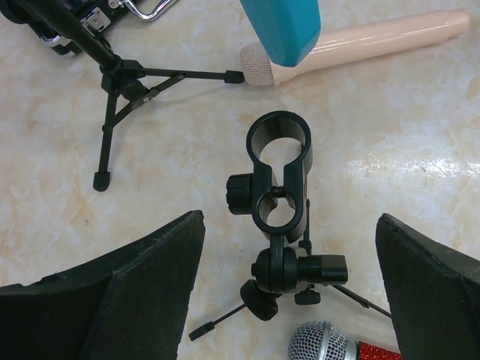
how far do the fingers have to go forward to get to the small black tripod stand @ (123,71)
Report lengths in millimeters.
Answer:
about 197 mm
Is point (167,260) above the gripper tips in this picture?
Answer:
no
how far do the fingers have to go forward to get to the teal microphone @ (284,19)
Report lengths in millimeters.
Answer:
about 20 mm
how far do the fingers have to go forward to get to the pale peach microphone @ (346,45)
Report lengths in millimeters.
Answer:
about 234 mm
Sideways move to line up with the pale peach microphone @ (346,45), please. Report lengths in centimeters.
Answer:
right 6.0 cm
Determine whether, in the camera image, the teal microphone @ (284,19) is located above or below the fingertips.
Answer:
above
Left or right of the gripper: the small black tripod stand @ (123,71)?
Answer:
left
